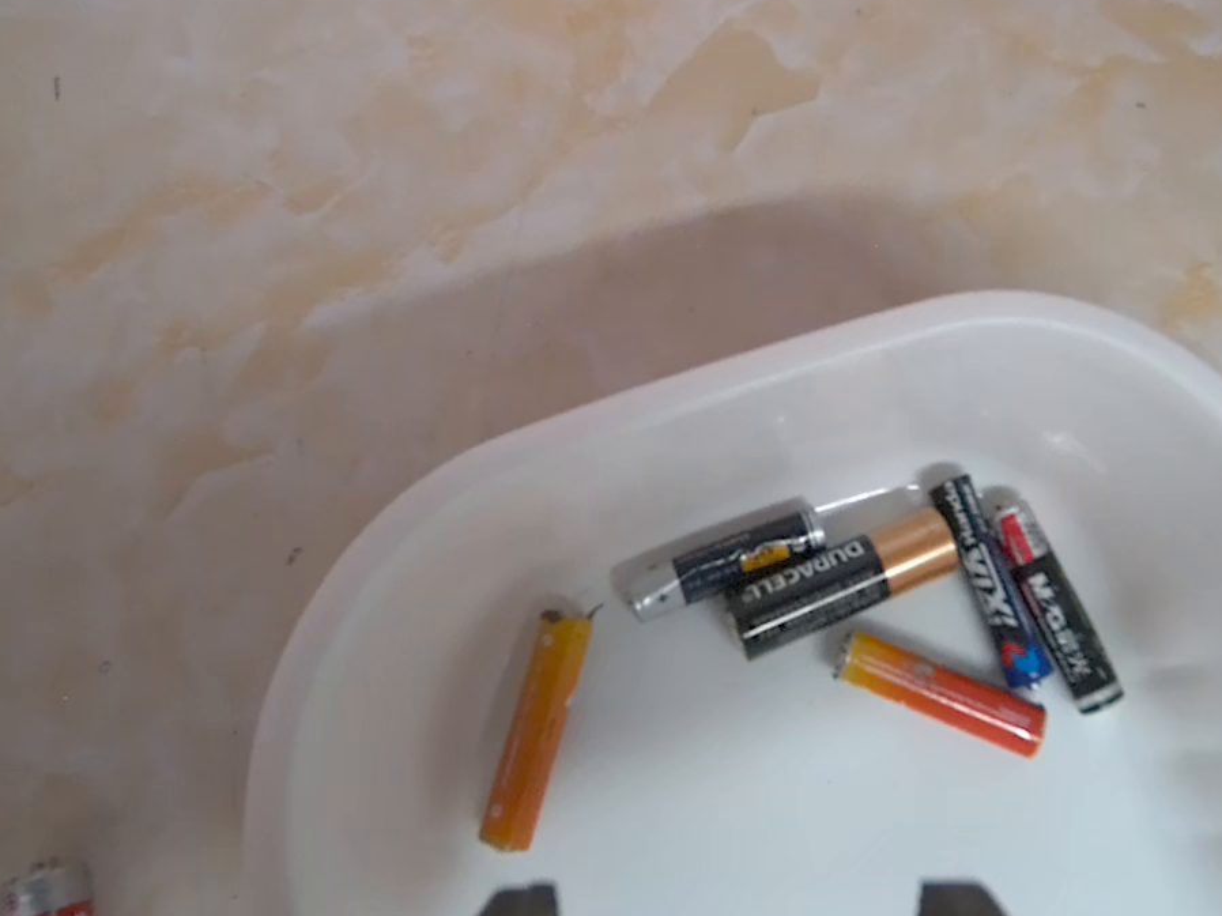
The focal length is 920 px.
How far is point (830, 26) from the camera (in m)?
0.237
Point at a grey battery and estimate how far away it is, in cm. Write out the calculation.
Pixel: (777, 536)
Edge pixels: (625, 600), (819, 517)
Size in the image = sqrt((819 - 625)^2 + (600 - 517)^2) = 211 px
Real size: about 4.3 cm
Distance from the camera = focal length * real size / size in the image = 920 * 4.3 / 211 = 18.7 cm
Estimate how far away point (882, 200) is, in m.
0.225
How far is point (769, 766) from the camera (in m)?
0.187
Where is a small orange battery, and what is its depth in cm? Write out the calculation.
Pixel: (877, 667)
Edge pixels: (843, 651), (1041, 735)
Size in the image = sqrt((1041 - 843)^2 + (735 - 651)^2) = 215 px
Real size: about 4.2 cm
Distance from the camera = focal length * real size / size in the image = 920 * 4.2 / 215 = 18.0 cm
